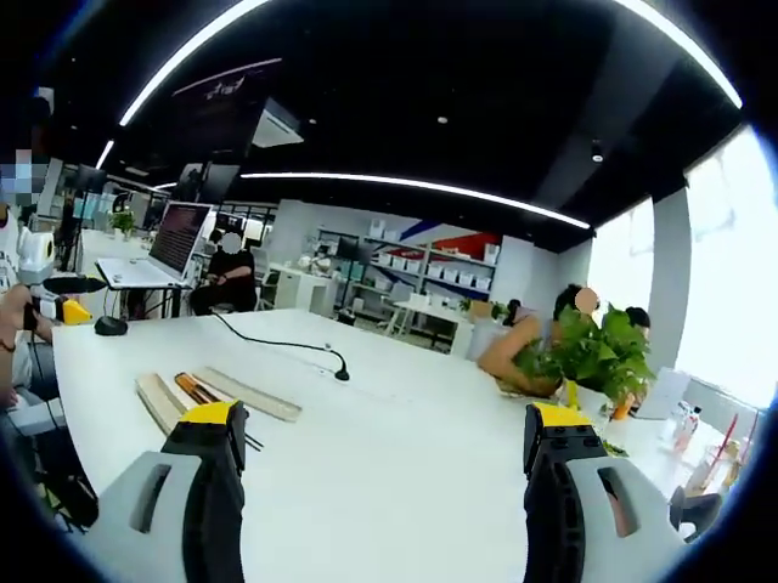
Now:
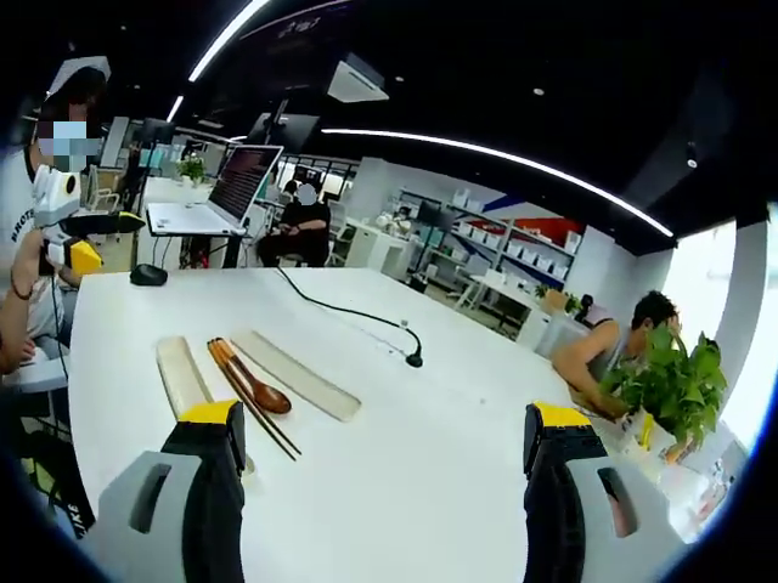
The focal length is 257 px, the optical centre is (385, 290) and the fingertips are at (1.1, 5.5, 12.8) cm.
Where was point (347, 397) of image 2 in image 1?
[290, 406]
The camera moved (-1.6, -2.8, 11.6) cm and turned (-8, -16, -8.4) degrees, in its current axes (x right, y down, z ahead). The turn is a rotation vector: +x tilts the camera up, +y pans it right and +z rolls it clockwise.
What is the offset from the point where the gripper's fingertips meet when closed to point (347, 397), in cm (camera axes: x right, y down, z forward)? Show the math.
Match in image 1: (290, 406)
Lens distortion: too large to triangulate
Depth ≈ 35.9 cm
Right of the camera ≈ -5.8 cm
Down from the camera ≈ 16.2 cm
From the fingertips = (right, down, depth) - fingertips = (-5.8, 16.2, 35.9) - (1.1, 5.5, 12.8) = (-6.9, 10.7, 23.1) cm
Between the fingers? no
